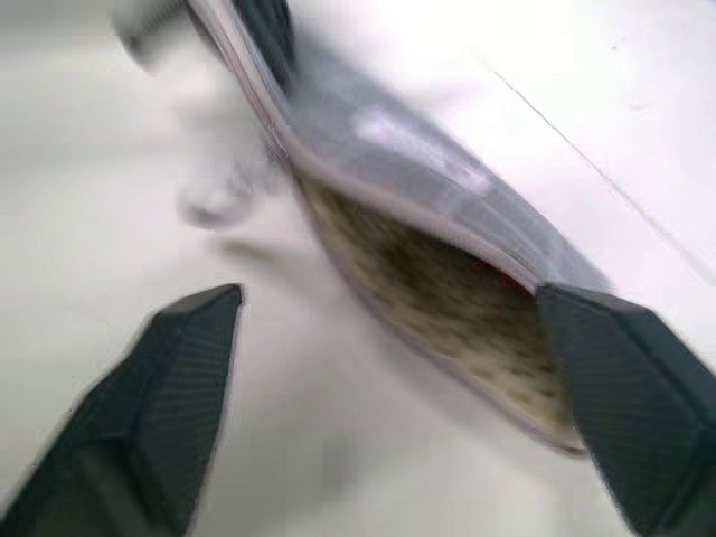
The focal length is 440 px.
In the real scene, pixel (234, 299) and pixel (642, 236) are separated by 11 inches, point to point.
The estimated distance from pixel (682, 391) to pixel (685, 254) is 11 inches.
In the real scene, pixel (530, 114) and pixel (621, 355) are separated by 12 inches, point to point.
